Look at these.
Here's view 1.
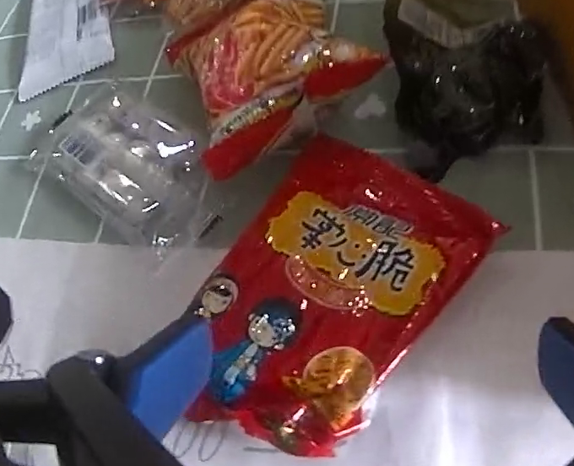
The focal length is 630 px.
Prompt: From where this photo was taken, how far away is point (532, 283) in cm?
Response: About 24.1 cm

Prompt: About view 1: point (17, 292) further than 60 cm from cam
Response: Nope

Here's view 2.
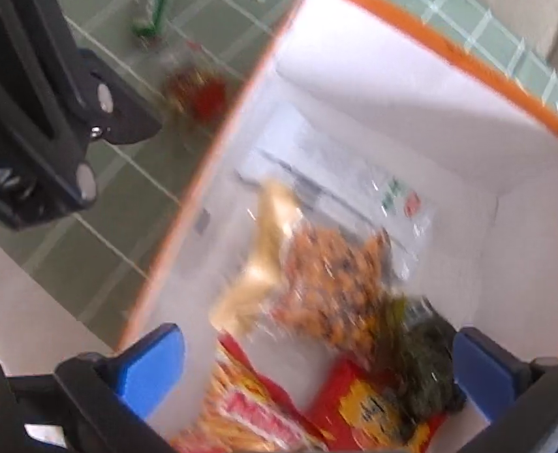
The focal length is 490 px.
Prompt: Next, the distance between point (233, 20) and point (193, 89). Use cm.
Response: About 9.2 cm

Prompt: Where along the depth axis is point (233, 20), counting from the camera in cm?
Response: About 35.1 cm

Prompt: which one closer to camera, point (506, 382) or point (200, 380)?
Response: Point (506, 382)

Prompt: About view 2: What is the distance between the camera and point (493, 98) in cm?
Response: About 27.5 cm

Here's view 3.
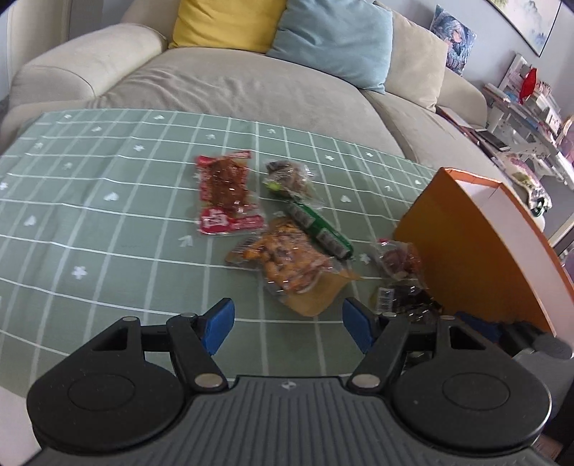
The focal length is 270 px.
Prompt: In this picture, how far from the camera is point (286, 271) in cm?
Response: About 22.3 cm

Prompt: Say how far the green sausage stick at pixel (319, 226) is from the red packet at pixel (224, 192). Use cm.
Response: About 10.8 cm

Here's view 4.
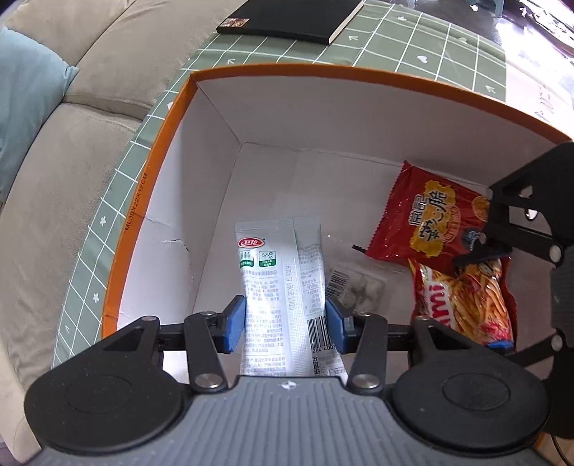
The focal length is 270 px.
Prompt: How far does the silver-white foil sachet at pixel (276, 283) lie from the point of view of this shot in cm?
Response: About 14.9 cm

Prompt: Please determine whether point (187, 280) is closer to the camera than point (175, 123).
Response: Nope

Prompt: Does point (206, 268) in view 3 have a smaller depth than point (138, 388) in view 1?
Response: Nope

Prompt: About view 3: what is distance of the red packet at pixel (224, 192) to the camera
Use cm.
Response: About 27.8 cm

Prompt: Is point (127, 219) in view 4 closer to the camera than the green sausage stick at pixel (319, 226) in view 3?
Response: Yep

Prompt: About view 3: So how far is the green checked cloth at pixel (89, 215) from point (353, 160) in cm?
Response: About 39.5 cm

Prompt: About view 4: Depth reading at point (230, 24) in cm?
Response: About 32.5 cm

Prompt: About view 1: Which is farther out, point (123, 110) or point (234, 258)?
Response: Point (123, 110)

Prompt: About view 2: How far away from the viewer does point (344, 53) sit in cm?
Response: About 29.3 cm

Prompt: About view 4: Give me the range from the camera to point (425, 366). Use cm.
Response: About 6.1 cm

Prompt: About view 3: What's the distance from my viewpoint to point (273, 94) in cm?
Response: About 52.7 cm

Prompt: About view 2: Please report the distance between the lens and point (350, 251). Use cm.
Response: About 28.8 cm

